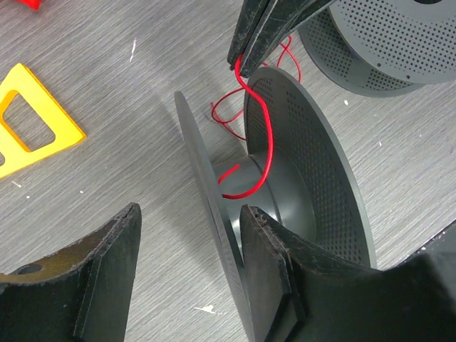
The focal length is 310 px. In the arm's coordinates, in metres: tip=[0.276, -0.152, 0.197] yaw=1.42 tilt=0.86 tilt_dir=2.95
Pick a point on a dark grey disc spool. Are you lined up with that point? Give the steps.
Dark grey disc spool: pixel (424, 39)
Where the gripper would land, going straight down: (187, 187)
Gap right in the picture ≈ 0.214 m
Gap up in the picture ≈ 0.139 m
Picture right, in the arm's axes = (cos(yaw), sin(yaw)) = (cos(1.42), sin(1.42)) = (0.150, 0.989)
Picture up, in the arm's axes = (-sin(yaw), cos(yaw)) = (-0.989, 0.150)
Move = gap right × picture right + gap up × picture up = 0.214 × (0.150, 0.989) + 0.139 × (-0.989, 0.150) = (-0.105, 0.232) m
Goal = tip + move = (0.276, -0.152) + (-0.105, 0.232) = (0.171, 0.080) m
Length of the move = √((-0.105)² + 0.232²) = 0.255 m
Lined up (within 0.02 m)? 0.255 ≥ 0.02, so no
